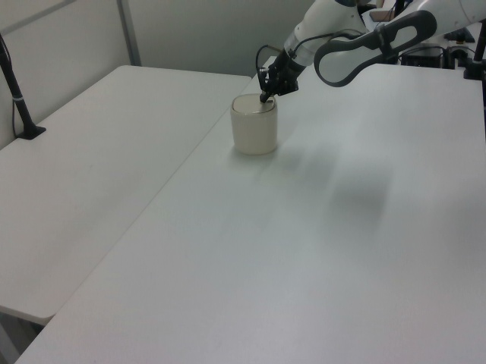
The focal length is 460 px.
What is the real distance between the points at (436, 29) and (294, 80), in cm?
39.7
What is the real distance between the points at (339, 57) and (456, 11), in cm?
23.1
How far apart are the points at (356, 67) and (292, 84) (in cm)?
28.1
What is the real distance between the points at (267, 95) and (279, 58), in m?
0.13
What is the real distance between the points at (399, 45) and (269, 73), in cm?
36.2
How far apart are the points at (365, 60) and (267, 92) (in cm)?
34.2
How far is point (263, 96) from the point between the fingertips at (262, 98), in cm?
1.9
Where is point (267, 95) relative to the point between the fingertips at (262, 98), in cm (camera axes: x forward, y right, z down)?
-2.4, 1.3, -0.4
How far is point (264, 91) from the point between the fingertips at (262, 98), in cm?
3.9
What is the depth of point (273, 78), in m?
1.20
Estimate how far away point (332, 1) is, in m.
1.00
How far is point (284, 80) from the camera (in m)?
1.20
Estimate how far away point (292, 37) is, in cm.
109.8
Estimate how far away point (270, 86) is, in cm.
122.0
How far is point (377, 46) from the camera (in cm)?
93.6
